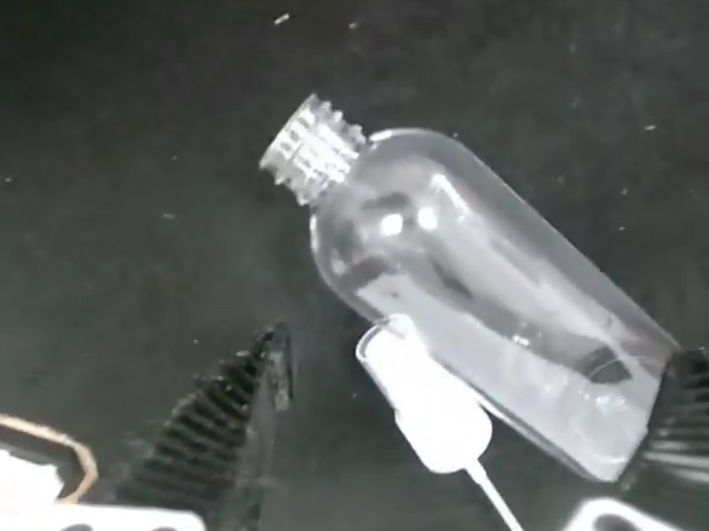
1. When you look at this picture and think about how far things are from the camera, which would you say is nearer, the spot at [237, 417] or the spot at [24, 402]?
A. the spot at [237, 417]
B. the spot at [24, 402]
A
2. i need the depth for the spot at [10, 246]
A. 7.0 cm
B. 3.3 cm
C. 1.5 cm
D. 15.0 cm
D
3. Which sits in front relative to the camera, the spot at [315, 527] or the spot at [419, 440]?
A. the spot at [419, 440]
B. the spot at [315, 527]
A
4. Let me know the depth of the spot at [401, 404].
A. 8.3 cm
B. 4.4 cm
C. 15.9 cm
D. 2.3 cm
C
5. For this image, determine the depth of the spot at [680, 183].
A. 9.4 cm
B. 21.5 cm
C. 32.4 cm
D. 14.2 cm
D
